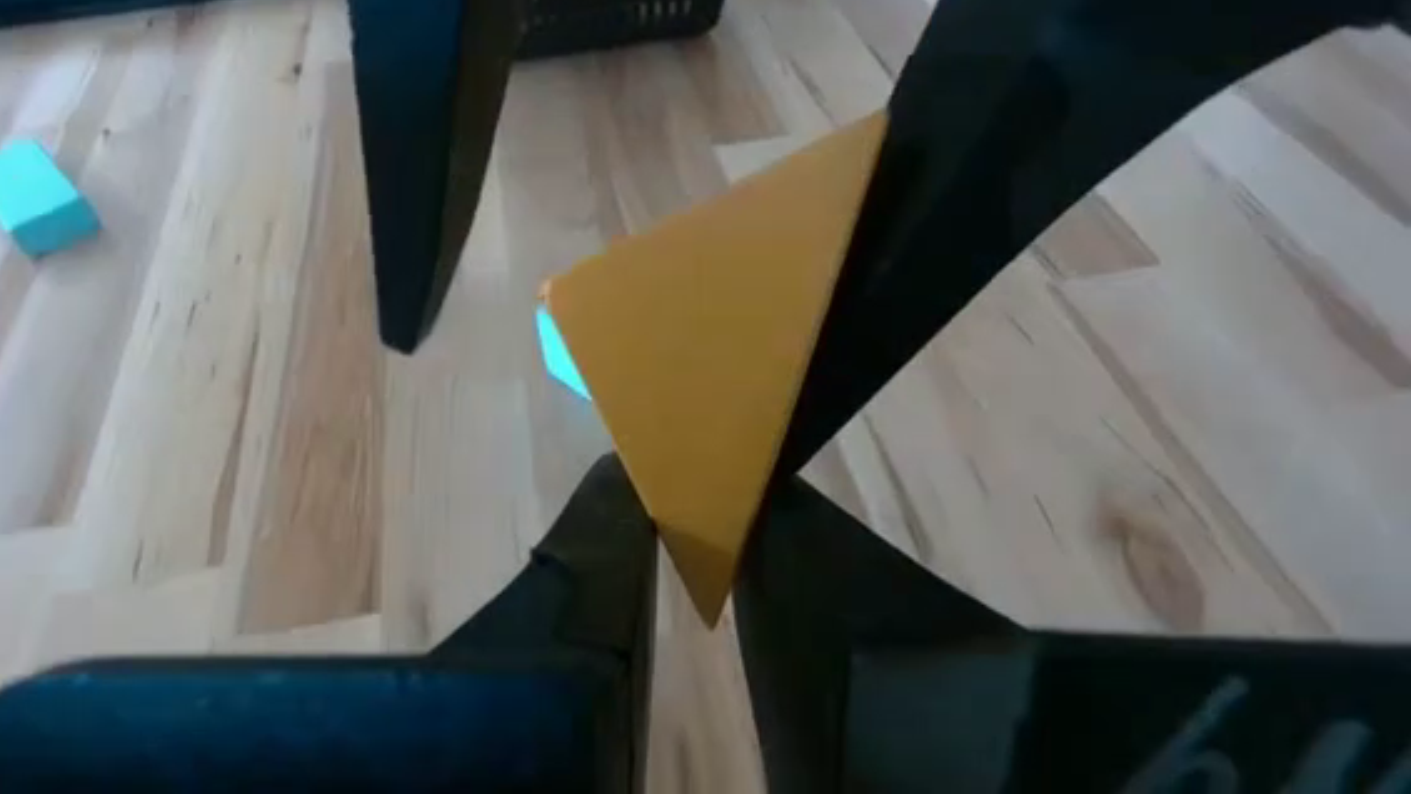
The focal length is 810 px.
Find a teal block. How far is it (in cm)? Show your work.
Position in the image: (43, 210)
Endpoints: (1, 223), (60, 173)
Size in pixels = sqrt((60 - 1)^2 + (223 - 173)^2) = 77 px
Real size ≈ 3.0 cm
Distance = focal length * real size / size in pixels = 810 * 3.0 / 77 = 31.6 cm
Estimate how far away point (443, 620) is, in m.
0.21
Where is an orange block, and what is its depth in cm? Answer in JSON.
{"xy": [688, 310], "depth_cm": 8.7}
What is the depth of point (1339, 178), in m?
0.31
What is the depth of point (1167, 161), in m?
0.32
